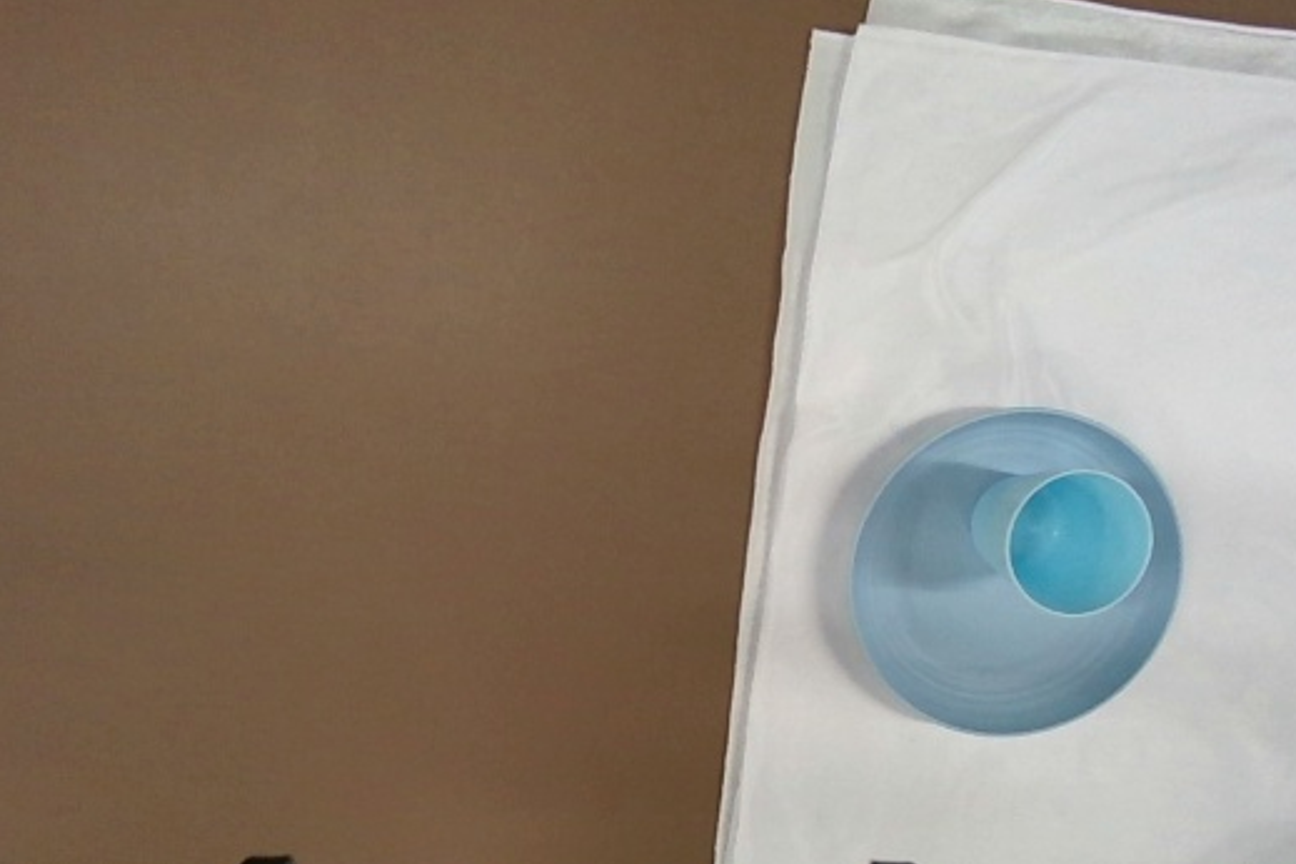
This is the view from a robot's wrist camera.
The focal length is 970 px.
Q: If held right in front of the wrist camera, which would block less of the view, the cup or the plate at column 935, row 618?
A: The cup.
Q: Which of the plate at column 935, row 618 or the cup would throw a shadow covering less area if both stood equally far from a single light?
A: The cup.
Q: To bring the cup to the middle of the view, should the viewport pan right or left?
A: Right.
